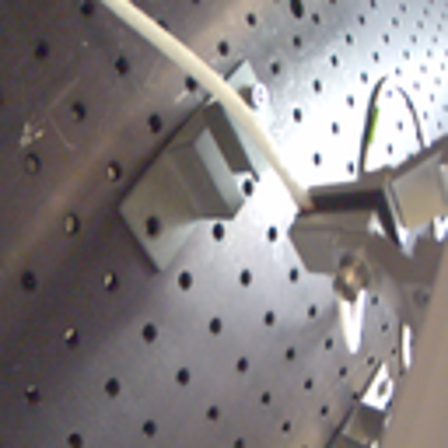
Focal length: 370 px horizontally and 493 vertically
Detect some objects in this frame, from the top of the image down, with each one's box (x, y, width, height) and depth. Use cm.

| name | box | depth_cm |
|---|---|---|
| gray metal bracket | [119, 63, 154, 207] | 14.7 |
| gray metal bracket | [329, 364, 67, 84] | 23.4 |

